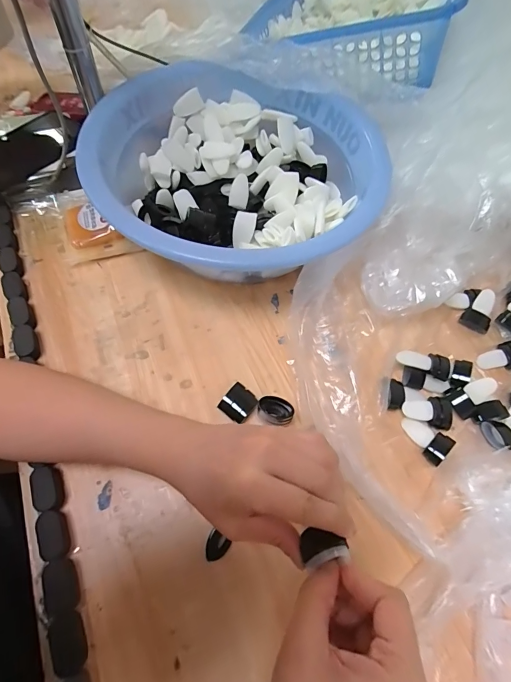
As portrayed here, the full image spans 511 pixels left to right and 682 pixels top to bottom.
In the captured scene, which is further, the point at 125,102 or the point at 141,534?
the point at 125,102

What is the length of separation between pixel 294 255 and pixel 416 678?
28.3 centimetres

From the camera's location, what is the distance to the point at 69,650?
0.28 meters

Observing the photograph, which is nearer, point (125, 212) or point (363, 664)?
point (363, 664)

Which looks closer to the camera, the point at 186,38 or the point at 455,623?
the point at 455,623

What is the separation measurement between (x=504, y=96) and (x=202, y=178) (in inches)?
15.34

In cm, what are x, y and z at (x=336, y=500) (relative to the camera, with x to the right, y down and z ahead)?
(5.1, 9.9, 22.9)

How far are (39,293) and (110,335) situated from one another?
105 mm

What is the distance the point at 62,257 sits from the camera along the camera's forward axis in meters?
0.45

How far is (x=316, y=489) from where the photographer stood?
226 millimetres

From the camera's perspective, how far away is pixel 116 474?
341mm

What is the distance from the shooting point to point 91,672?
0.922 ft

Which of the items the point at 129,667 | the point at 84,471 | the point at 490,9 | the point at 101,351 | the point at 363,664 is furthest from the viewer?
the point at 490,9

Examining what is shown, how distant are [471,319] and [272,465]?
347mm

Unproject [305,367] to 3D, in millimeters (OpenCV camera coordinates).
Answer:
(54, 27, 388)

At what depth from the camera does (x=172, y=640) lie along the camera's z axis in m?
0.29

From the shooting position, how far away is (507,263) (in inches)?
17.72

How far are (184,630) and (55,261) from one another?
41.0 cm

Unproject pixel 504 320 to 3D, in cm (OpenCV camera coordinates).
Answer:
(30.3, -2.7, 43.0)

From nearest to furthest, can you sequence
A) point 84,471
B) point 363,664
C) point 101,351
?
point 363,664 < point 84,471 < point 101,351

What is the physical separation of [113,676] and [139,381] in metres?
0.23

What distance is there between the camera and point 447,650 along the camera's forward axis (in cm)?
29.6

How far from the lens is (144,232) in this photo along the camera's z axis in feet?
1.09
